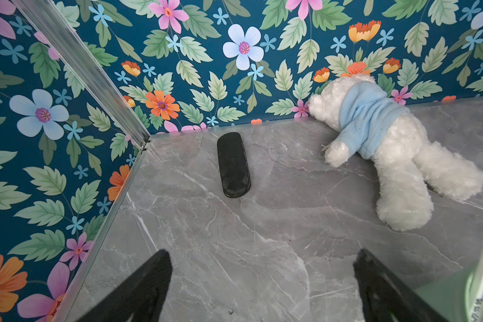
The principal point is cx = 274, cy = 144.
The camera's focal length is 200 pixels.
The teddy bear's position minus the fingertip position, in camera axes x right, y down, z forward, units of cm: what is it?

(19.7, -7.7, 23.8)

